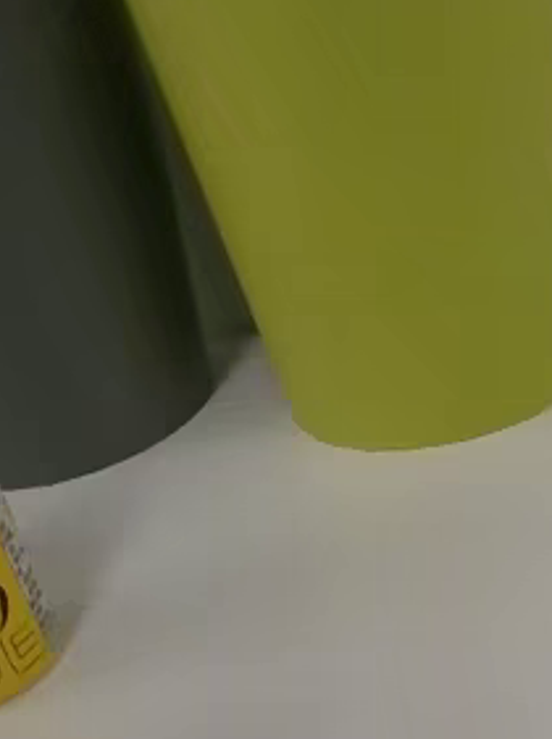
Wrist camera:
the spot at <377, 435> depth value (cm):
47.3
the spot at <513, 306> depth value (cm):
44.4
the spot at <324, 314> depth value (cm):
45.1
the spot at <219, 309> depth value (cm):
64.8
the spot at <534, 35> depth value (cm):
40.7
